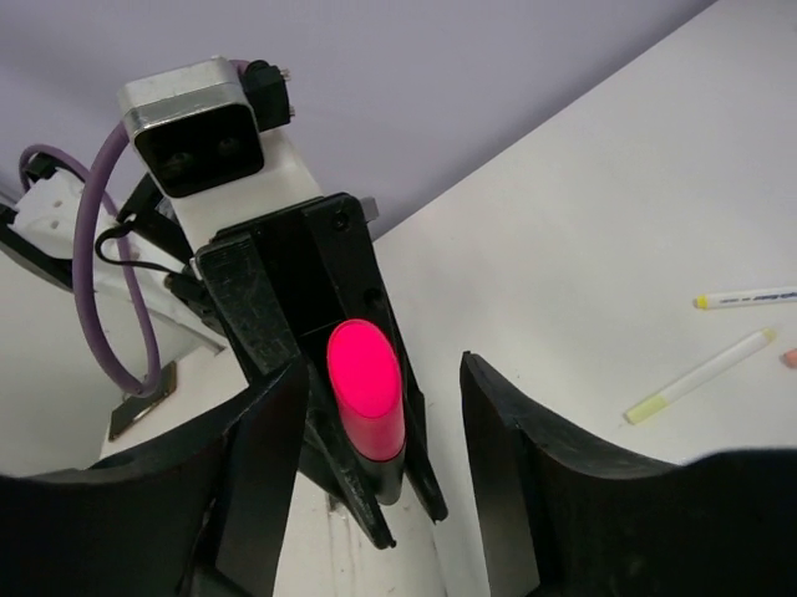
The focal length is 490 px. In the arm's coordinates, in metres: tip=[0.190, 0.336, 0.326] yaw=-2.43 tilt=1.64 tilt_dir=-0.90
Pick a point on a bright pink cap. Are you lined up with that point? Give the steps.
Bright pink cap: pixel (361, 357)
Where the gripper would land if it went straight down: (630, 590)
Gap right in the image ~ 0.009 m (as if seen from straight overhead; perspective puts the point's pixel left of the landing spot)
Gap up in the image ~ -0.014 m (as if seen from straight overhead; perspective puts the point's pixel above the landing spot)
Image right, in the arm's axes = (cos(yaw), sin(yaw)) = (cos(-2.43), sin(-2.43)) = (-0.757, -0.653)
Image up, in the arm's axes = (-sin(yaw), cos(yaw)) = (0.653, -0.757)
Move = gap right * image right + gap up * image up = 0.009 * (-0.757, -0.653) + (-0.014) * (0.653, -0.757) = (-0.016, 0.005) m
Target = tip + move = (0.190, 0.336) + (-0.016, 0.005) = (0.174, 0.341) m
Length of the move = sqrt((-0.016)**2 + 0.005**2) = 0.017 m
Lined up (within 0.02 m)? 0.017 < 0.02, so yes
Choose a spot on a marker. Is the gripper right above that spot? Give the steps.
Marker: pixel (760, 338)
Where the gripper would land if it went straight down: (630, 590)
Gap right in the image ~ 0.147 m
Gap up in the image ~ 0.144 m
Image right, in the arm's axes = (cos(yaw), sin(yaw)) = (cos(-2.43), sin(-2.43)) = (-0.757, -0.653)
Image up, in the arm's axes = (-sin(yaw), cos(yaw)) = (0.653, -0.757)
Move = gap right * image right + gap up * image up = 0.147 * (-0.757, -0.653) + 0.144 * (0.653, -0.757) = (-0.017, -0.205) m
Target = tip + move = (0.190, 0.336) + (-0.017, -0.205) = (0.173, 0.131) m
Length of the move = sqrt((-0.017)**2 + (-0.205)**2) = 0.206 m
Lined up (within 0.02 m)? 0.206 >= 0.02, so no
